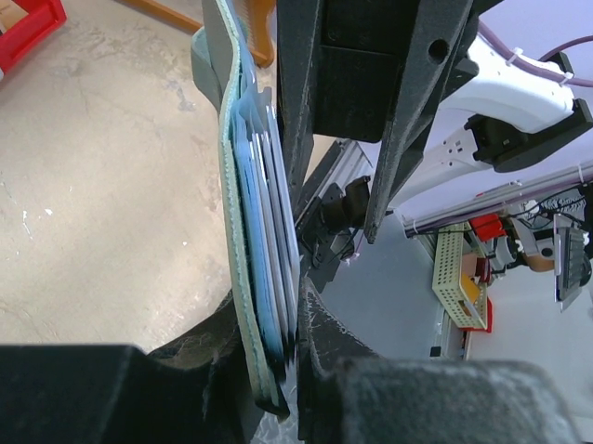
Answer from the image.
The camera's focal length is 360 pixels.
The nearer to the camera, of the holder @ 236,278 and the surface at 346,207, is the holder @ 236,278.
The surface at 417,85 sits 6 inches from the camera.
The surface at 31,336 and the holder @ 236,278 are 15 inches apart.
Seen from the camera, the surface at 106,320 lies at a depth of 16 inches.
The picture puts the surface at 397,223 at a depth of 39 inches.
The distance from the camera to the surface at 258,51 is 29 inches.
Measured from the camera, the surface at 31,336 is 14 inches away.
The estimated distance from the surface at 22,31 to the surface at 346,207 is 21 inches.
